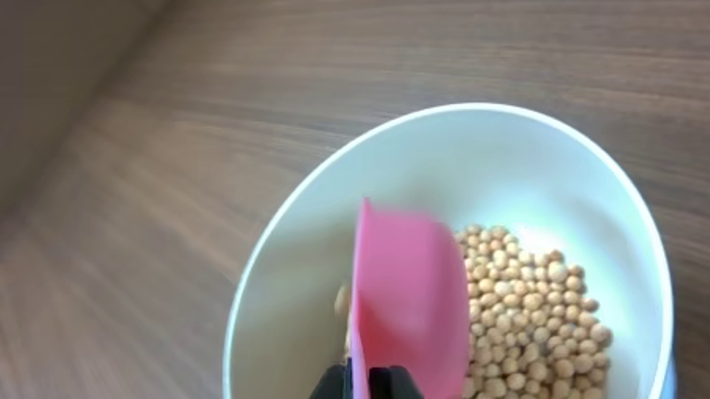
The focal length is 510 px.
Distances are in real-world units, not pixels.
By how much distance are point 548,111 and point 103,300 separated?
1.423 feet

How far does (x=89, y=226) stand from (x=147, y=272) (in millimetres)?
168

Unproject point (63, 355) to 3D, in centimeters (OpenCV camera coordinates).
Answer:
(-27.5, 14.8, 48.7)

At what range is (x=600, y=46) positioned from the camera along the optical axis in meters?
0.312

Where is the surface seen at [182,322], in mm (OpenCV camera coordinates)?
(-138, 99, 412)

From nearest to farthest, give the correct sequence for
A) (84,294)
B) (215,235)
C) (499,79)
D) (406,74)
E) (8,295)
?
(499,79)
(406,74)
(215,235)
(84,294)
(8,295)

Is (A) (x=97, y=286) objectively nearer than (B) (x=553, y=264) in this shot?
No

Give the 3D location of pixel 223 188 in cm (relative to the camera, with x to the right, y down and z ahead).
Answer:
(-12.1, -1.0, 47.5)

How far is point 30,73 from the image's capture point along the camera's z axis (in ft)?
2.470

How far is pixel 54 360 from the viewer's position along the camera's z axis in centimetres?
49.3

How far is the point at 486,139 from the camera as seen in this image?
20.9 cm

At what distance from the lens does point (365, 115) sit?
41.0 cm

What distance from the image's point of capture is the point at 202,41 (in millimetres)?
678

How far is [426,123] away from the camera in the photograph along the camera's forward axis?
21.9 centimetres

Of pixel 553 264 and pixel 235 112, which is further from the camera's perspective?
pixel 235 112

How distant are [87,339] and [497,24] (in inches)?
17.75

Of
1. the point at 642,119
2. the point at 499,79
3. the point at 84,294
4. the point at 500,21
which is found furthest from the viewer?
the point at 84,294

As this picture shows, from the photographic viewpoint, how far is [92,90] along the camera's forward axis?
0.811 meters

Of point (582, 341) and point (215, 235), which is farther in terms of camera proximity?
point (215, 235)

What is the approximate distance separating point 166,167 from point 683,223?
48.4cm

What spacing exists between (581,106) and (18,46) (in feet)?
2.523

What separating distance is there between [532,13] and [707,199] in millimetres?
187

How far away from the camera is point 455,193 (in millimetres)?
238
